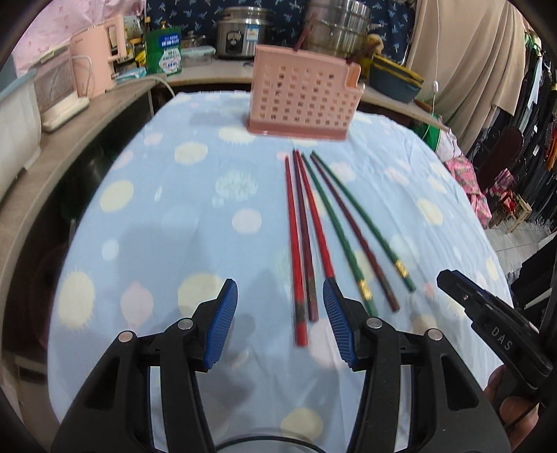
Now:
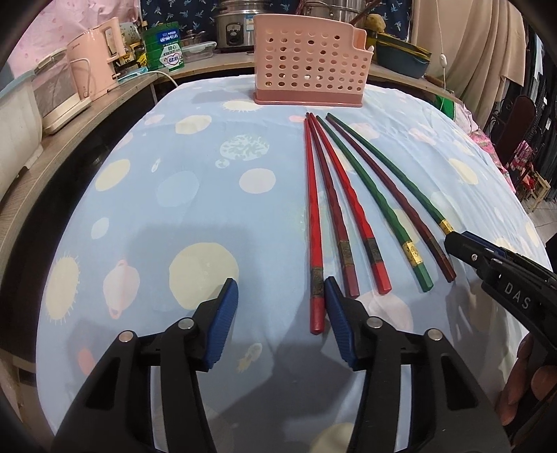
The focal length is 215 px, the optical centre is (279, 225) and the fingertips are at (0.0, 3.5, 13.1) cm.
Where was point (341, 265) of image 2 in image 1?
[307, 298]
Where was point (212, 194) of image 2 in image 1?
[209, 232]
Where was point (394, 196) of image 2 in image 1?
[359, 239]
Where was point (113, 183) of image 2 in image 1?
[118, 206]
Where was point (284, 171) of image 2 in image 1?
[269, 213]
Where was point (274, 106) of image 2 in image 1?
[265, 137]
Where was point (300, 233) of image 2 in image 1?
[279, 272]
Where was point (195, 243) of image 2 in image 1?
[197, 274]
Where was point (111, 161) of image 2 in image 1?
[114, 180]
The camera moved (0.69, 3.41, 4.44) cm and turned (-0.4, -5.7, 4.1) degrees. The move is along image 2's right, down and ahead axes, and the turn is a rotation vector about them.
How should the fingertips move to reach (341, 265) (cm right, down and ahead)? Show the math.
Match in image 1: (307, 298)
Lens distortion: too large to triangulate
Depth by eye ≈ 13.3 cm
Right of the camera ≈ 4.0 cm
Down from the camera ≈ 2.5 cm
Offset = (right, down, depth) - fingertips = (4.0, 2.5, 13.3) - (0.0, 3.5, 13.1) = (4.0, -1.0, 0.2) cm
Between the fingers? maybe
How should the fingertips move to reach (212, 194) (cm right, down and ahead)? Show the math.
Match in image 1: (209, 232)
Lens distortion: small
Corrected for the turn = (209, 232) rotated by (0.4, 5.7, -4.1) degrees = (233, 234)
Disparity in y = 234 - 194 = 40 px
Pixels from centre = 234 - 225 = 9 px
Depth = (focal length × move down - pixels from centre × move ahead) / disparity = (215 × 3.41 - 9 × 4.44) / 40 = (733.15 - 39.96) / 40 = 693.19 / 40 = 17.3 cm
Right of the camera ≈ -5.6 cm
Down from the camera ≈ -2.6 cm
Offset = (right, down, depth) - fingertips = (-5.6, -2.6, 17.3) - (0.0, 3.5, 13.1) = (-5.6, -6.1, 4.2) cm
Between the fingers? no
